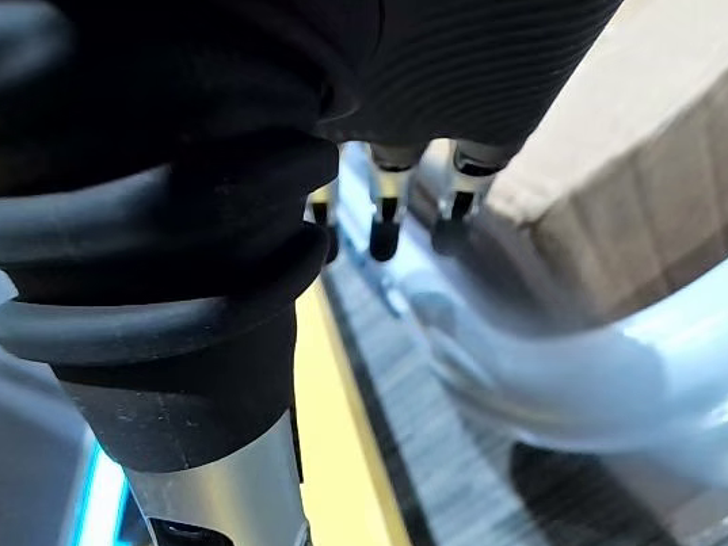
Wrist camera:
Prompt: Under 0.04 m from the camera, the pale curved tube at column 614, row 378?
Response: no

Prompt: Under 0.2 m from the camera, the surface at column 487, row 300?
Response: yes

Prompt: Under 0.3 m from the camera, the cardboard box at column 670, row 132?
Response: yes

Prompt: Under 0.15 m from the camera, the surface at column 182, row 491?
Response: yes

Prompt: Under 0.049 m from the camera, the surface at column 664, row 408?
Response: no

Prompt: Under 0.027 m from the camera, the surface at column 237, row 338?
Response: no

